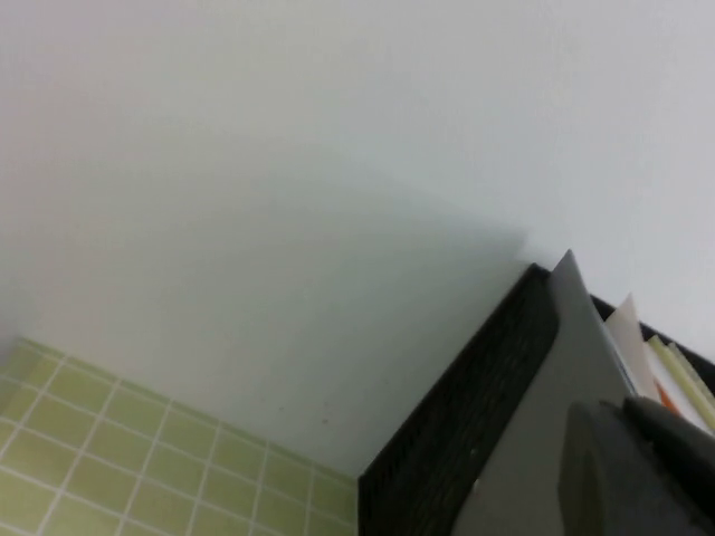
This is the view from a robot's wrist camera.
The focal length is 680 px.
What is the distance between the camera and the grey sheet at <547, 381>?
48.4 cm.

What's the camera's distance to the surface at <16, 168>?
51.9 cm.

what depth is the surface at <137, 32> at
47.1 cm.

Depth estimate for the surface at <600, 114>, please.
50.2 cm.

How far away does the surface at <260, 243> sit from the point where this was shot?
55.4 cm.

